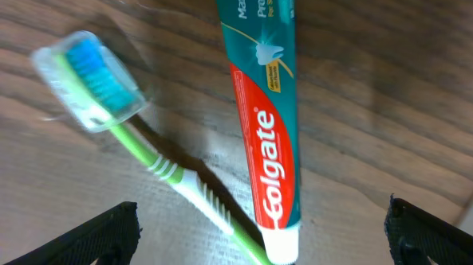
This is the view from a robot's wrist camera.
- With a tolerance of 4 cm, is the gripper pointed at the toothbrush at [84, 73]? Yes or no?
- No.
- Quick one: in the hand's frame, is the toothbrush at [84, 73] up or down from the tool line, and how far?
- Go 4.6 cm up.
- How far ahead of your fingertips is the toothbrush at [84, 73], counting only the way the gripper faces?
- Estimated 2.5 cm.
